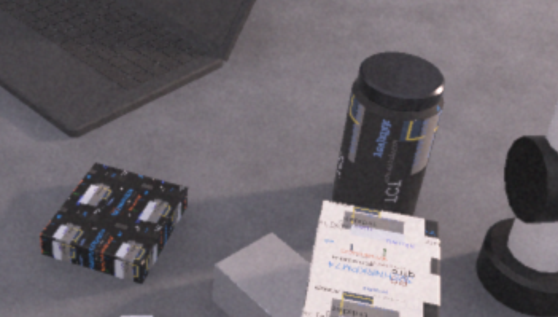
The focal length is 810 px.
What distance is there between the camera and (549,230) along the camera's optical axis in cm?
60.1

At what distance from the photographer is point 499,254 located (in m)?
0.634

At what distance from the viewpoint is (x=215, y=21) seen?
87.2 cm

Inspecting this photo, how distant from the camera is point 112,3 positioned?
935 mm

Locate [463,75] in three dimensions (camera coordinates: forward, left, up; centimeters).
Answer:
(91.0, -20.5, 9.3)

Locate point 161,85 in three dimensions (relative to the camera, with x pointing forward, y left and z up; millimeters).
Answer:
(811, 119, 74)

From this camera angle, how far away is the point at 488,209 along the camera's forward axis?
730 millimetres

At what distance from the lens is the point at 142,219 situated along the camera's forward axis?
0.639m

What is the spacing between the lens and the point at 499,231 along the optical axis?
655 mm

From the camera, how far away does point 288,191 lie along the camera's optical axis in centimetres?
72.0

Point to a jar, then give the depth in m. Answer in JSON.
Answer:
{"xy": [388, 133], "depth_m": 0.626}

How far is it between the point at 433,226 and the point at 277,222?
28.7cm
